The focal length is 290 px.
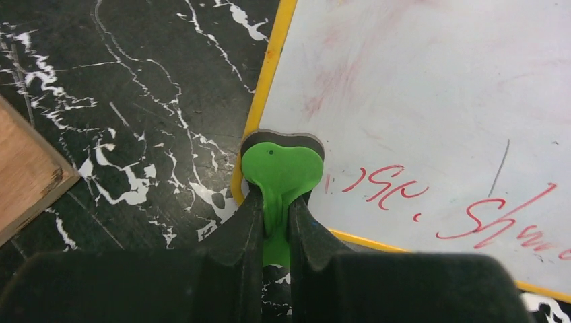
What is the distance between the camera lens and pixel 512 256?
0.169 m

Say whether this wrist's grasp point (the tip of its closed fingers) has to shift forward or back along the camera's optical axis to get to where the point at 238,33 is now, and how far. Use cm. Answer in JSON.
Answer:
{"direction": "forward", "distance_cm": 3.1}

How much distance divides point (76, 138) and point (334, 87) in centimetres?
14.2

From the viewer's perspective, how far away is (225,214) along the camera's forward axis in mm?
166

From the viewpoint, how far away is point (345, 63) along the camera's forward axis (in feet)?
0.378

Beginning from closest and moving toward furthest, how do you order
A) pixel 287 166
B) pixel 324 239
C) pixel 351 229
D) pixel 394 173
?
pixel 324 239
pixel 287 166
pixel 394 173
pixel 351 229

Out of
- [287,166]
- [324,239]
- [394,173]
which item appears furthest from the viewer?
[394,173]

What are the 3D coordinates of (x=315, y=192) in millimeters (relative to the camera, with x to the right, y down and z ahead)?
(18, 15, 152)

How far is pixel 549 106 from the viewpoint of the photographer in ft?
0.390

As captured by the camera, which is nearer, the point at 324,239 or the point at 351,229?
the point at 324,239

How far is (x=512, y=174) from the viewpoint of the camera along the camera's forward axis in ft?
0.450

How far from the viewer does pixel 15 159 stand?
142 millimetres

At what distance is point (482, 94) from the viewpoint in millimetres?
117

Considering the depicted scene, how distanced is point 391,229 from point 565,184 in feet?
0.274

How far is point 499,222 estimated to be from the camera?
0.156 metres

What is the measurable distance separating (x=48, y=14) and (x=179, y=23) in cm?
7.3

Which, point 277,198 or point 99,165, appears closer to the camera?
point 277,198

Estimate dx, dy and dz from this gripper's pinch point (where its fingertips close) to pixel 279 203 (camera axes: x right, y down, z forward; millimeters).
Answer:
(2, -1, -23)

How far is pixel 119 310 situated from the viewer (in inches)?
1.16

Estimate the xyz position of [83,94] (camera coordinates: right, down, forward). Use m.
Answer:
(-0.111, -0.039, 0.162)

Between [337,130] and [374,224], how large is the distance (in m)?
0.066

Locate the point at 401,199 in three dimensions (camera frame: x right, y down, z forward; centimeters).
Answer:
(6.5, 1.9, 15.5)

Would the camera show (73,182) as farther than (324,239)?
Yes

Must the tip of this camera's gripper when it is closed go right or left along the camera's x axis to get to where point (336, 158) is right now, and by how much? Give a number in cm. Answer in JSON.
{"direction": "right", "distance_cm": 2.9}

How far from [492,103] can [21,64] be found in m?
0.237

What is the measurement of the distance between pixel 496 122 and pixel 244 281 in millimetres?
124

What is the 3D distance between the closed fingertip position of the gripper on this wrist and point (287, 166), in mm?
33
